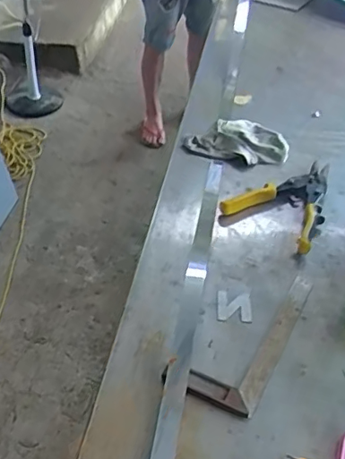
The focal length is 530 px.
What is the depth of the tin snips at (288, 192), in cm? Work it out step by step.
Edges: (218, 208), (322, 208)
True span: about 17.0 cm
Apparent span = 322 - 218 = 104 px
Distance = focal length * true span / apparent span = 530 * 17.0 / 104 = 86.6 cm
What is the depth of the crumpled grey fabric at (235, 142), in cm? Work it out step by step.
Edges: (185, 136), (288, 157)
True span: about 19.4 cm
Apparent span = sqrt((288 - 185)^2 + (157 - 136)^2) = 105 px
Distance = focal length * true span / apparent span = 530 * 19.4 / 105 = 97.9 cm
